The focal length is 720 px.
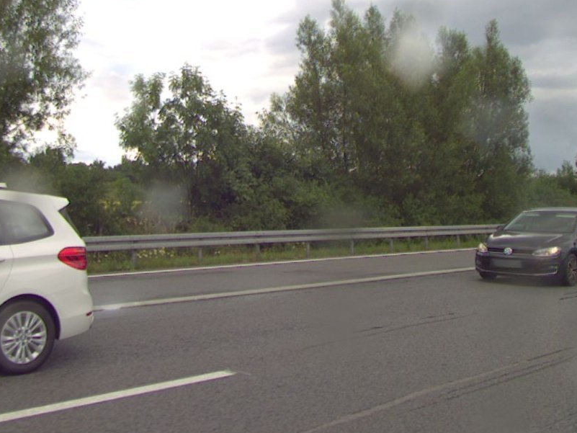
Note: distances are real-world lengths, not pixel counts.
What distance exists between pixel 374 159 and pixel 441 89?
5.65m

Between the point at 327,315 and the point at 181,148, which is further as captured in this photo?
the point at 181,148

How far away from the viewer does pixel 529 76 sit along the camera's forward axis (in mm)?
32703

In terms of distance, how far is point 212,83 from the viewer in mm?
23444

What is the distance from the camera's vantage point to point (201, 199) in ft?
79.7

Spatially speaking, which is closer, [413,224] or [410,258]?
[410,258]

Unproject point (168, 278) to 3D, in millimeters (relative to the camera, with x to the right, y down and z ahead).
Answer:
(-2303, 1144, 13601)

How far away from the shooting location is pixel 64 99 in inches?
654

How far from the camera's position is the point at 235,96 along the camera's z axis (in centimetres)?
2464

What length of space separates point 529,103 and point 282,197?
14.2 metres

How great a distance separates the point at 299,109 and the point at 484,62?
9.05 metres

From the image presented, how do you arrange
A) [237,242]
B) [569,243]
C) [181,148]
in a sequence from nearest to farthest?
[569,243], [237,242], [181,148]

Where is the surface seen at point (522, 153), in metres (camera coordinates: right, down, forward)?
(10.86, -2.91, 35.38)

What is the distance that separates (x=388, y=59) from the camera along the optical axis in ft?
96.1

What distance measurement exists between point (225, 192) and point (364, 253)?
6.54 m

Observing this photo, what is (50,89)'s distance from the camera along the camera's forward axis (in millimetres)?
16553

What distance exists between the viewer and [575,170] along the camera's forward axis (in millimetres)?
45053

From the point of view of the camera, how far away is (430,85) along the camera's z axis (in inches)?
1109

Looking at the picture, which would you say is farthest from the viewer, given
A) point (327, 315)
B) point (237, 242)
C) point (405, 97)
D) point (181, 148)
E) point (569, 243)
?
point (405, 97)

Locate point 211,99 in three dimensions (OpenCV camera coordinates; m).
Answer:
(-2.60, -3.76, 23.75)

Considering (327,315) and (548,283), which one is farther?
(548,283)

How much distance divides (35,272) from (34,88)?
11.5 meters

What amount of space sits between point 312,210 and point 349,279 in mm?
9552
